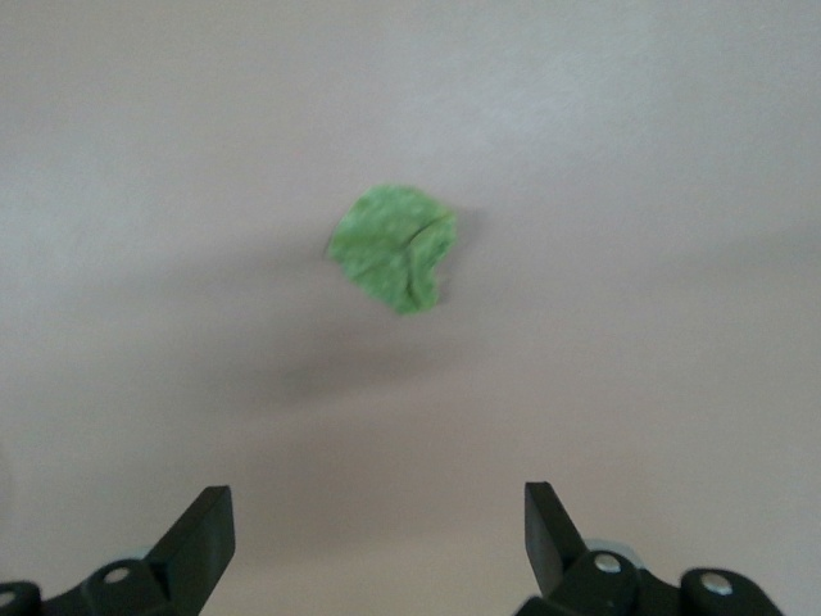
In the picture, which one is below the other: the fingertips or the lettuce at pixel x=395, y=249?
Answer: the fingertips
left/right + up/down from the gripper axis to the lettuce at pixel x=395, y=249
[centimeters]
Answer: left: 0.1 cm / up: 8.0 cm
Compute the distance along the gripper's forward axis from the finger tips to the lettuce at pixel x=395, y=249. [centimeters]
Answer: 25.1 cm
